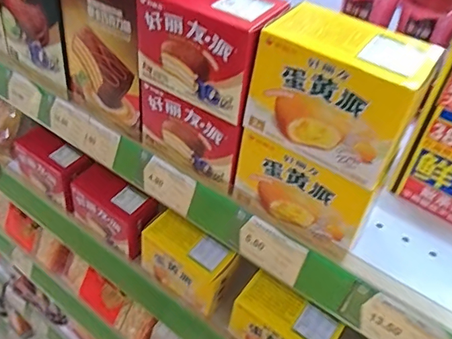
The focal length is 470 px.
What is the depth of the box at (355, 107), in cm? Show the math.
Edges: (259, 35), (417, 111)
Actual size ≈ 12.6 cm
Size in pixels = √((417 − 259)² + (111 − 35)²) = 175 px
Distance = focal length × actual size / size in pixels = 470 × 12.6 / 175 = 33.8 cm
